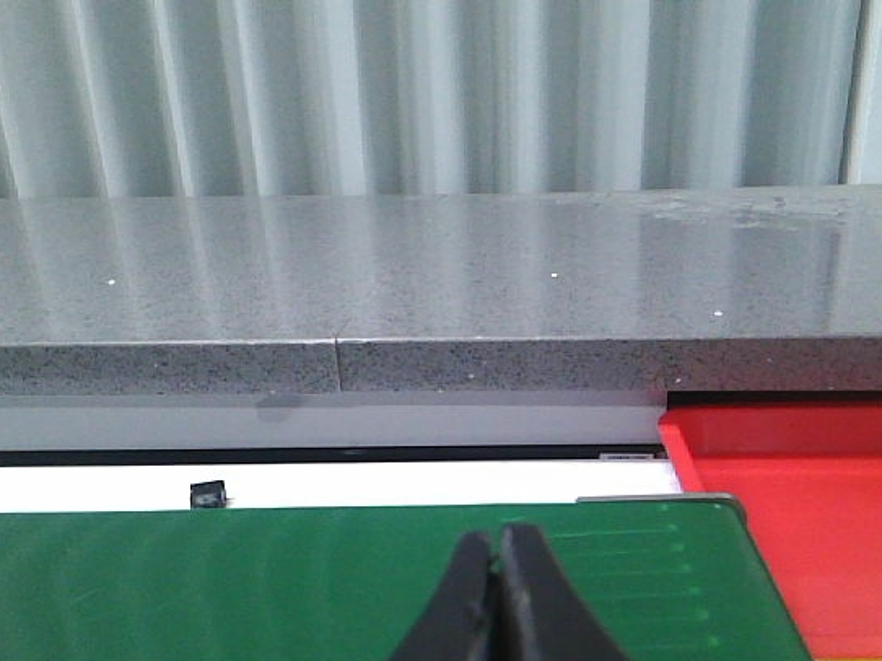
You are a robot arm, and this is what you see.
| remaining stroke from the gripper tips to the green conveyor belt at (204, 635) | 149mm |
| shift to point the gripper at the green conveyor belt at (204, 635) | 113mm left, 127mm down |
